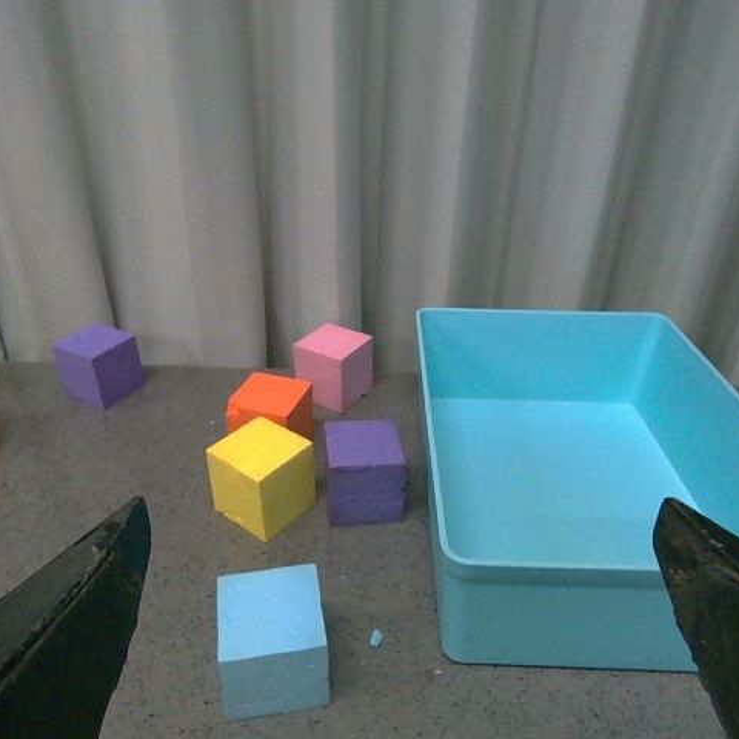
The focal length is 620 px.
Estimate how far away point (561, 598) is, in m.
0.331
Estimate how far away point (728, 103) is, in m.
0.562
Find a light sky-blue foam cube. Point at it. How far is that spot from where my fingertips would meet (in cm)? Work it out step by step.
Where the fingertips would meet: pixel (387, 515), depth ≈ 10.0 cm
Light sky-blue foam cube: pixel (271, 622), depth ≈ 34.4 cm
Forward = object depth - fingertip depth = 34.4 - 10.0 = 24.4 cm
Right of the fingertips ≈ -4.6 cm
Down from the fingertips ≈ 11.6 cm
Straight-line distance = √(forward² + right² + down²) = √(24.4² + (-4.6)² + 11.6²) = 27.4 cm
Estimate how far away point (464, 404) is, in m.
0.636
